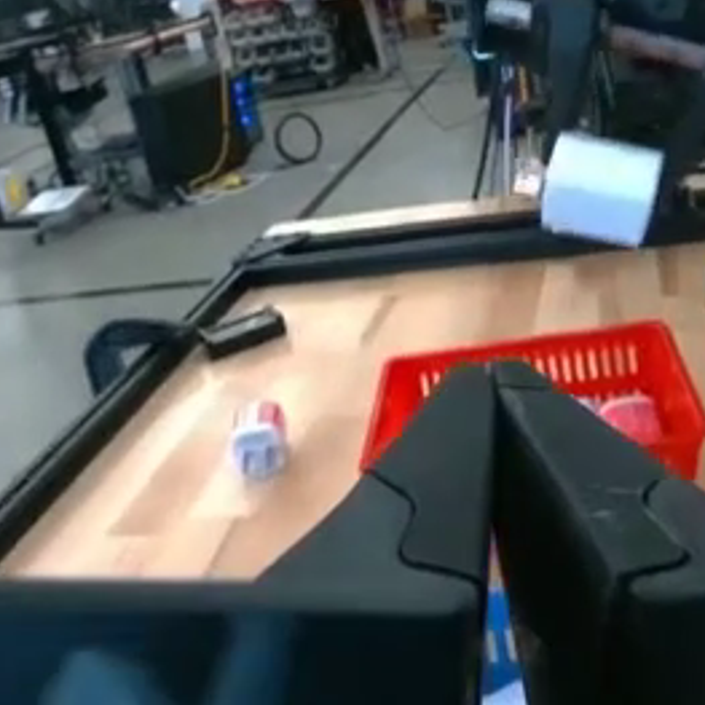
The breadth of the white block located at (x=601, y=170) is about 4.5 cm.
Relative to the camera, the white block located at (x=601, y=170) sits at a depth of 35.8 cm.
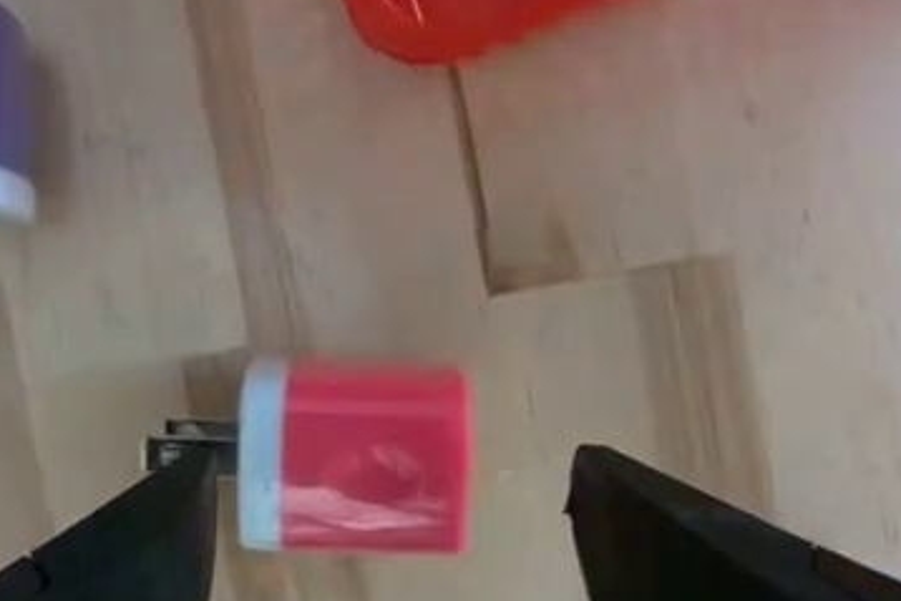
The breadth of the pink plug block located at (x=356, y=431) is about 3.5 cm.
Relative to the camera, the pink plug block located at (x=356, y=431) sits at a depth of 12.3 cm.
